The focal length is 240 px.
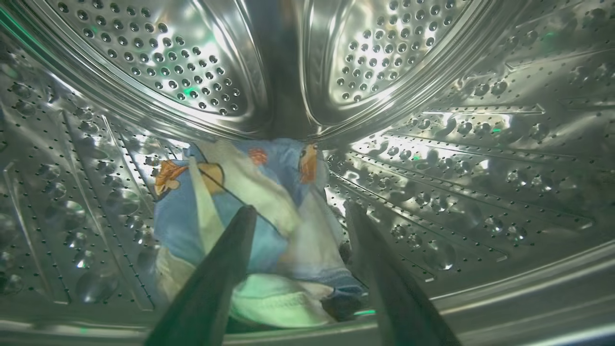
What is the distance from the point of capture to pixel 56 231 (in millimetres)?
174

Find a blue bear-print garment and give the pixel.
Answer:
[269, 192]

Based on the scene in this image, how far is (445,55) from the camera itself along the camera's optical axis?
0.274 meters

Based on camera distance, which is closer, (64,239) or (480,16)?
(64,239)

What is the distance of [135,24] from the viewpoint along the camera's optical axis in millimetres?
233

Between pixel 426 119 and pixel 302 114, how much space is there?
158 millimetres

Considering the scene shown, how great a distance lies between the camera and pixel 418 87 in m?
0.299

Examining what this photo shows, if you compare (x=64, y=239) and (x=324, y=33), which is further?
(x=324, y=33)

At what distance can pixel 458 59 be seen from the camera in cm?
26.9

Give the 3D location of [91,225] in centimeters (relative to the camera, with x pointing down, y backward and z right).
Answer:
(3.5, -19.3, -18.4)

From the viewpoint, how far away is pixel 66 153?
204mm

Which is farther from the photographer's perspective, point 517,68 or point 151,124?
point 151,124

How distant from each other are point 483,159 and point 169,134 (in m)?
0.349

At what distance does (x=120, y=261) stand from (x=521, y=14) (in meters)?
0.435

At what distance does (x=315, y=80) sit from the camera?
0.949 ft

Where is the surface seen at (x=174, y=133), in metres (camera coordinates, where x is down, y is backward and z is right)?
(-0.064, -0.295, -0.168)

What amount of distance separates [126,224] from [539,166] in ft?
1.165

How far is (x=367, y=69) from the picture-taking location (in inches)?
11.52
